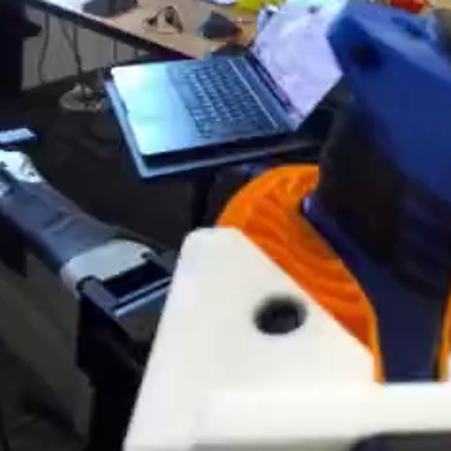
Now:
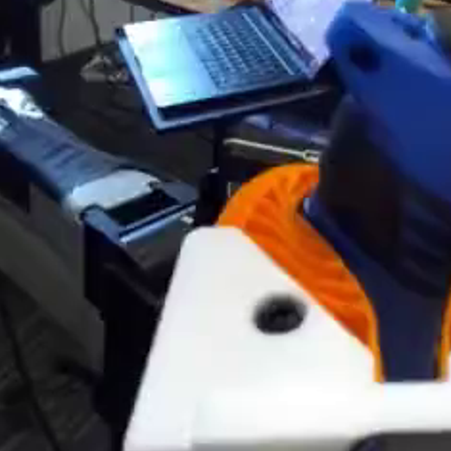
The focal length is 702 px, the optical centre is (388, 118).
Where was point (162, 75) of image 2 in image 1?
[147, 122]
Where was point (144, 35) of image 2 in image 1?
[131, 79]
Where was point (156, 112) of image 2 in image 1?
[141, 159]
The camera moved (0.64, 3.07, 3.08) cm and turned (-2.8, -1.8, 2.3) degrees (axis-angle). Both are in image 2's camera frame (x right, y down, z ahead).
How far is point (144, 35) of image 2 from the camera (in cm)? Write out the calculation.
In image 1: (131, 79)
Lens distortion: small
With the camera's turn undone = (131, 79) rotated by (2.8, 1.8, -2.3) degrees = (153, 55)
Parallax in y = 55 - 35 = 20 px
Pixels from centre = 55 - 118 = -63 px
Depth = (focal length * move down - pixels from centre * move ahead) / parallax = (702 * 3.07 - (-63) * 3.08) / 20 = (2155.14 - (-194.04)) / 20 = 2349.18 / 20 = 117.5 cm
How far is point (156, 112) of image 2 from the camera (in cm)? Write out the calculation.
In image 1: (141, 159)
Lens distortion: small
With the camera's turn undone = (141, 159) rotated by (2.8, 1.8, -2.3) degrees = (167, 134)
Parallax in y = 134 - 112 = 22 px
Pixels from centre = 134 - 118 = 16 px
Depth = (focal length * move down - pixels from centre * move ahead) / parallax = (702 * 3.07 - 16 * 3.08) / 22 = (2155.14 - 49.28) / 22 = 2105.86 / 22 = 95.7 cm
